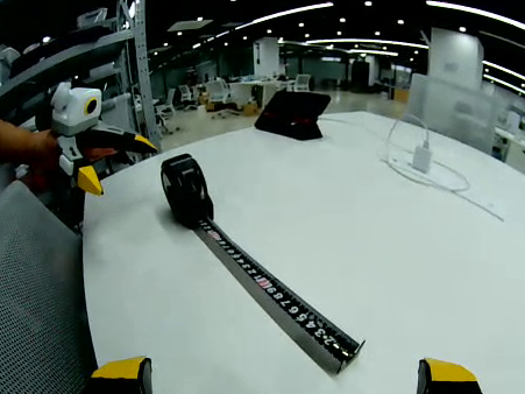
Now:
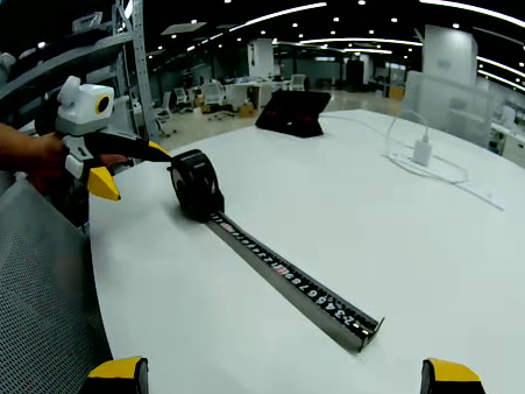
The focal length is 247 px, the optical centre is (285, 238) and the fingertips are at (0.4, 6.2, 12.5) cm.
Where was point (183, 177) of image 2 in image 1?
[171, 183]
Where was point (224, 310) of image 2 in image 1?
[207, 320]
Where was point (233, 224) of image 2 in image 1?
[220, 232]
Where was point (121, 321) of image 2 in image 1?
[109, 325]
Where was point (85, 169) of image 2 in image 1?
[75, 168]
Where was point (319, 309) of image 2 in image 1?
[299, 327]
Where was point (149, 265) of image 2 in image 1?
[138, 268]
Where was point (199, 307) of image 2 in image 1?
[184, 315]
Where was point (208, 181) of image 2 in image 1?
[196, 187]
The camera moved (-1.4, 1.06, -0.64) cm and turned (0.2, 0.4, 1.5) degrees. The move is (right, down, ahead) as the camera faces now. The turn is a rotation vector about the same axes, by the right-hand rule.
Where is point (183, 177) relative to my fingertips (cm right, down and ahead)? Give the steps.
Same point in image 1: (171, 183)
Lens distortion: too large to triangulate
Depth ≈ 28.1 cm
Right of the camera ≈ -12.7 cm
Down from the camera ≈ -7.6 cm
From the fingertips = (right, down, depth) - fingertips = (-12.7, -7.6, 28.1) - (0.4, 6.2, 12.5) = (-13.1, -13.8, 15.6) cm
Would the fingertips close on that exact spot? no
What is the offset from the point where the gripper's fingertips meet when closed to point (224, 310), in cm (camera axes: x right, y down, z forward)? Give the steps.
Same point in image 1: (207, 320)
Lens distortion: too large to triangulate
Depth ≈ 19.3 cm
Right of the camera ≈ -5.1 cm
Down from the camera ≈ 5.9 cm
From the fingertips = (right, down, depth) - fingertips = (-5.1, 5.9, 19.3) - (0.4, 6.2, 12.5) = (-5.5, -0.3, 6.8) cm
Would the fingertips close on that exact spot? no
